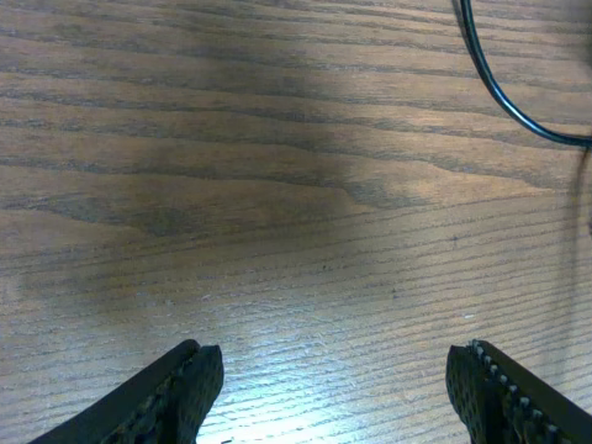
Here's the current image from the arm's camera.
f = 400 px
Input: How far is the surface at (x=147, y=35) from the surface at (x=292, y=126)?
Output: 6.5cm
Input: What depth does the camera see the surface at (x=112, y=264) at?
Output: 15.0cm
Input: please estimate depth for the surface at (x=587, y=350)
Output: 18.5cm
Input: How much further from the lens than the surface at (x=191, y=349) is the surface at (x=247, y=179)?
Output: 7.4cm
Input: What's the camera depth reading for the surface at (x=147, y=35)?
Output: 15.9cm
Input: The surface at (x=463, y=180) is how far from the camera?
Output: 18.0cm
